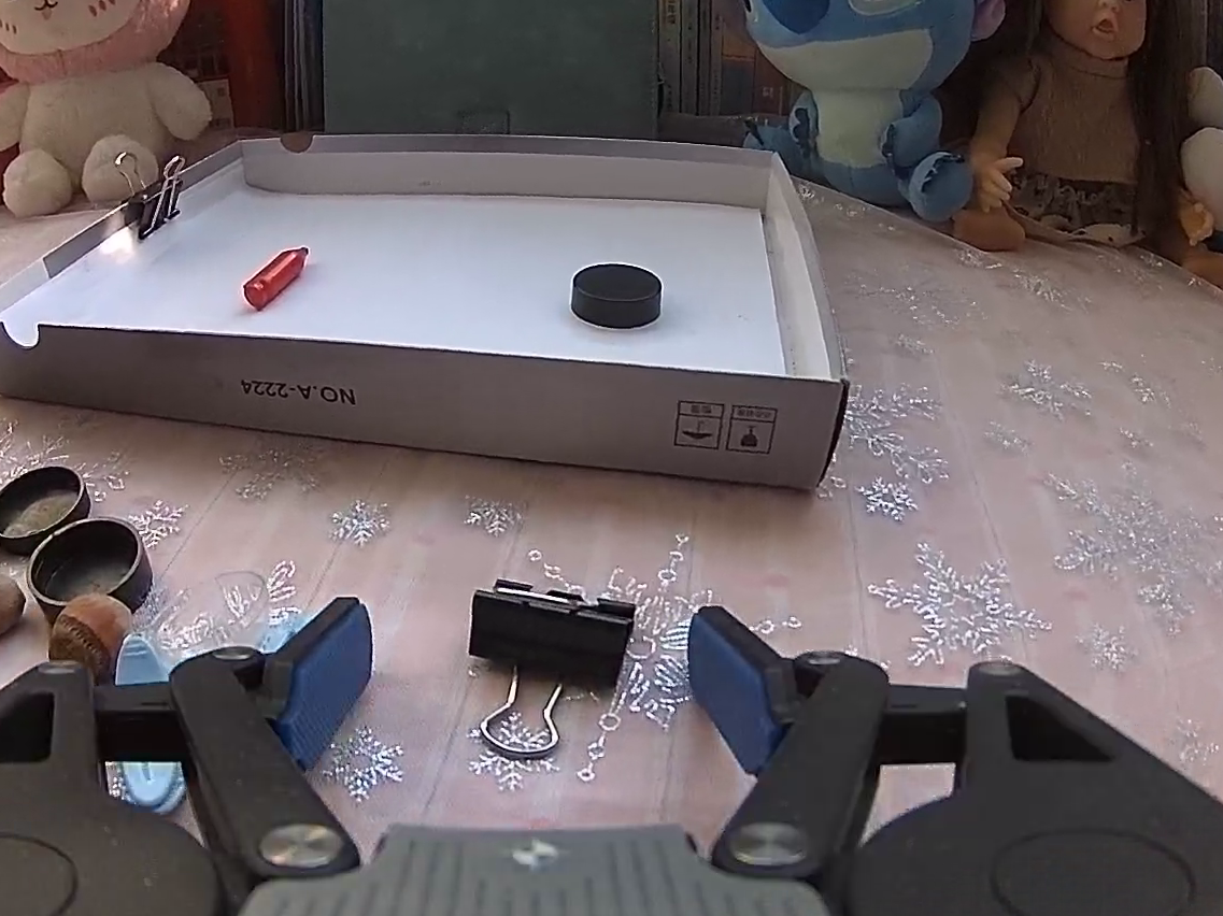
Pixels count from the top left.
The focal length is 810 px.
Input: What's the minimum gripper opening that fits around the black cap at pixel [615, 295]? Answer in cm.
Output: The physical width of the black cap at pixel [615, 295] comes out to 3.3 centimeters.
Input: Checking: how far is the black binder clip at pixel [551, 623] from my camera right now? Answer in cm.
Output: The z-distance from the camera to the black binder clip at pixel [551, 623] is 16.0 centimeters.
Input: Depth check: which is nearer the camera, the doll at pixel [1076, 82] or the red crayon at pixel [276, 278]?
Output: Between the doll at pixel [1076, 82] and the red crayon at pixel [276, 278], the lens is nearest to the red crayon.
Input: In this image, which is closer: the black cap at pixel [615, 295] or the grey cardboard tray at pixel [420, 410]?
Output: Of the black cap at pixel [615, 295] and the grey cardboard tray at pixel [420, 410], the shallower in depth is the grey cardboard tray.
